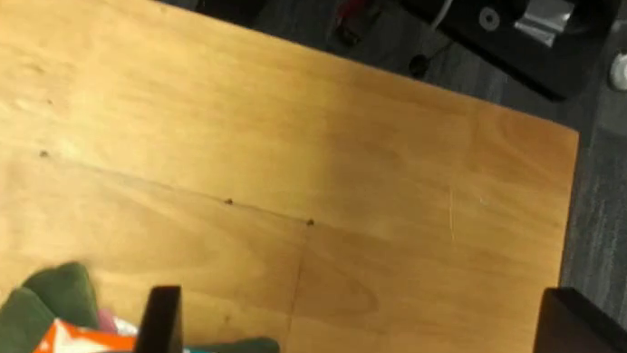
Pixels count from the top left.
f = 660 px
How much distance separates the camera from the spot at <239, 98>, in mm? 536
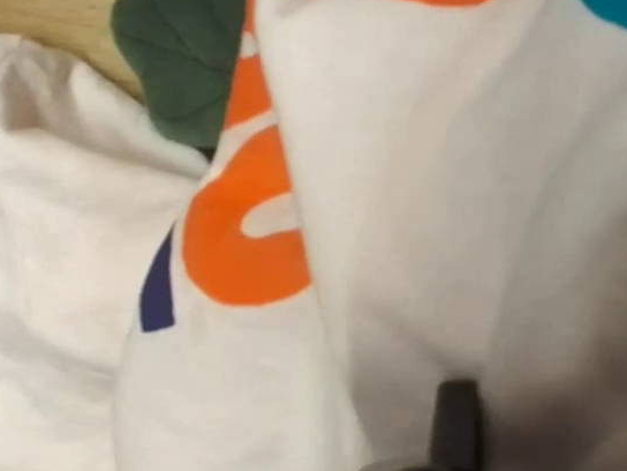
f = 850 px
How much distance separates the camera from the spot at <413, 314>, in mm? 152
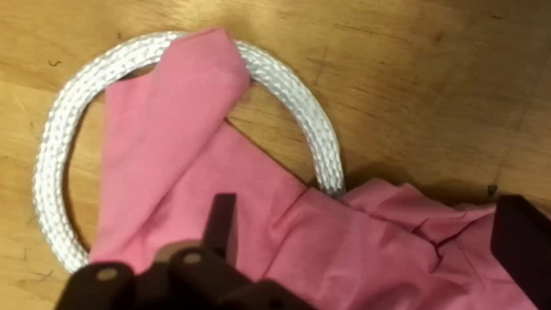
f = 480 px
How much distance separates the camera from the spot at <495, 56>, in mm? 214
